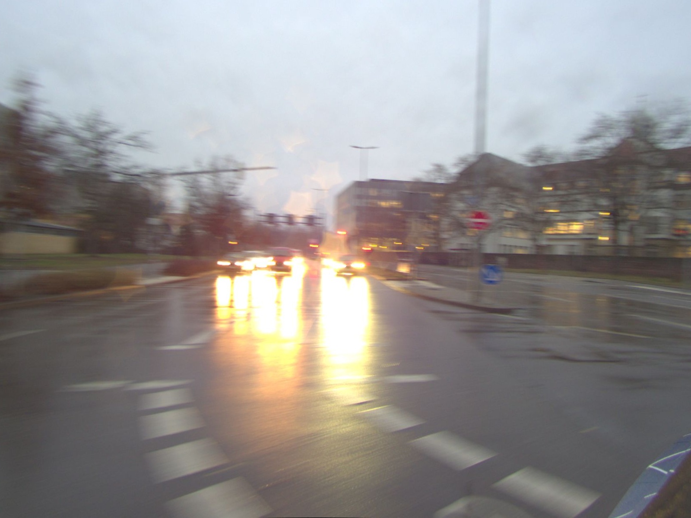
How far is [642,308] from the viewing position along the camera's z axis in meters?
12.8

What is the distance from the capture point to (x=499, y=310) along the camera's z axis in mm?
11924

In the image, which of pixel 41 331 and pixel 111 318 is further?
pixel 111 318

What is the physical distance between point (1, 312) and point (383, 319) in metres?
9.58

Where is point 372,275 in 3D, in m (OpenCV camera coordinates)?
(1.67, 1.03, 27.54)

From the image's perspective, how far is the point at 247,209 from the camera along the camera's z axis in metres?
78.9

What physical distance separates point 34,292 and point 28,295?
0.46 metres

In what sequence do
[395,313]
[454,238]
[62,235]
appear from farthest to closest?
[454,238], [62,235], [395,313]

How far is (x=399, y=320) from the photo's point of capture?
9741 millimetres

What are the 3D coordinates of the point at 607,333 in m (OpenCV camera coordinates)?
(4.99, 1.38, 8.56)

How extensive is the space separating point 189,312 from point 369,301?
5.47m

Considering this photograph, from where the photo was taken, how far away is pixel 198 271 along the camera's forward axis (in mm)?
26876

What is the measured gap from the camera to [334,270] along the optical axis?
1280 inches

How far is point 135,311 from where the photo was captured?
10.3 meters

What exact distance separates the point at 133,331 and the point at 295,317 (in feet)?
11.6

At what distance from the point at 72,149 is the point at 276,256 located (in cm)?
1363

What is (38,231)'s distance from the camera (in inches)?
1669

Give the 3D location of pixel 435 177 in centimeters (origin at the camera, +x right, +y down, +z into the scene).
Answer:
(1617, -1422, 7854)

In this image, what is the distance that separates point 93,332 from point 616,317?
11.6m

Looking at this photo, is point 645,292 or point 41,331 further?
point 645,292

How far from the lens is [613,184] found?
113 ft

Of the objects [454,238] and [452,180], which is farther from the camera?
[454,238]

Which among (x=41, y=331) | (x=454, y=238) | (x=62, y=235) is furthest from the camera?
(x=454, y=238)
